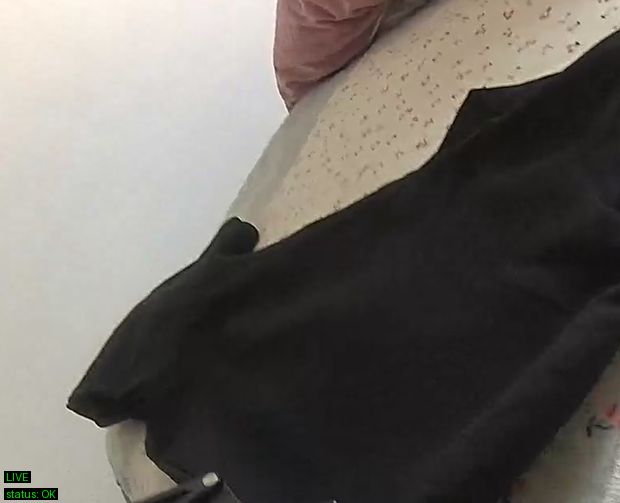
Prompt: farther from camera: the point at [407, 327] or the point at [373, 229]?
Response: point at [373, 229]

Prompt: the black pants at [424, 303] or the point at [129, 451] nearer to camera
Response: black pants at [424, 303]

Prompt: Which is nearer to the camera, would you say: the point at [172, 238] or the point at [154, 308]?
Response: point at [154, 308]

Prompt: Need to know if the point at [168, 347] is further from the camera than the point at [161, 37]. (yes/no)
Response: no

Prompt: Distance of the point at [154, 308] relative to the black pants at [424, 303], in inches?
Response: 20.7

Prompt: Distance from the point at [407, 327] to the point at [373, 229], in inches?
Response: 4.8

